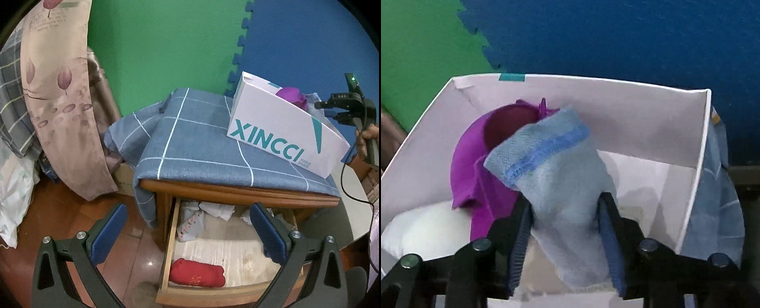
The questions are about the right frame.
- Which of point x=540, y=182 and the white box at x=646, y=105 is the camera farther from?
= white box at x=646, y=105
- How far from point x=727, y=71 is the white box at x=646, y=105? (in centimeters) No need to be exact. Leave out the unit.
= 17
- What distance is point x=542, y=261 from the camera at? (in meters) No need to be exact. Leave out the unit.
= 0.23
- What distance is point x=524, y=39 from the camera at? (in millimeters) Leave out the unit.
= 305
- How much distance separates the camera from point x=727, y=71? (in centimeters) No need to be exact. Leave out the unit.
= 26
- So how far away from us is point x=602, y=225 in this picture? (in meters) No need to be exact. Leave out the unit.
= 0.11
